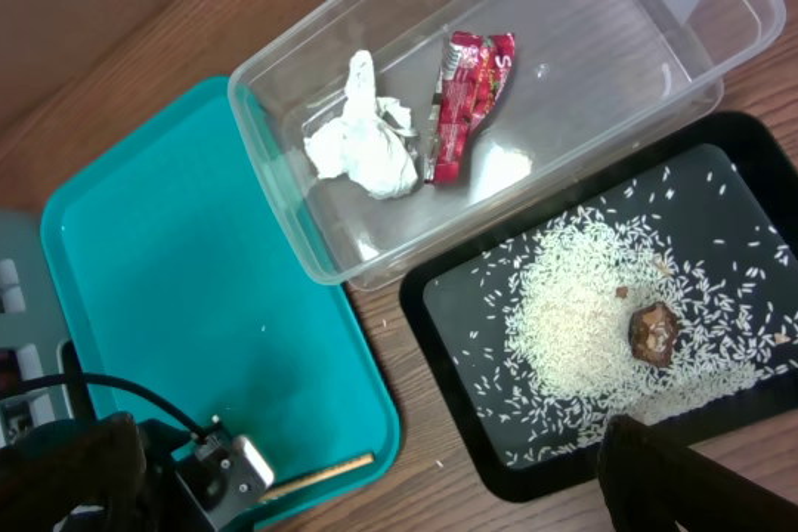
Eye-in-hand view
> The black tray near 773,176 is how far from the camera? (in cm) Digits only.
32.1
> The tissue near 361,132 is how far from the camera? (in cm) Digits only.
39.1
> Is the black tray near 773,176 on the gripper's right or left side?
right
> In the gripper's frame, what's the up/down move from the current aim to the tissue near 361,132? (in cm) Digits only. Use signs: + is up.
0.6
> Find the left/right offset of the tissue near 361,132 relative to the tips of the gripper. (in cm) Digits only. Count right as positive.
-0.8
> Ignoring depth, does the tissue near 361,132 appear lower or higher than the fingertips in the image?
higher
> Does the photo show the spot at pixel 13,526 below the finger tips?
yes
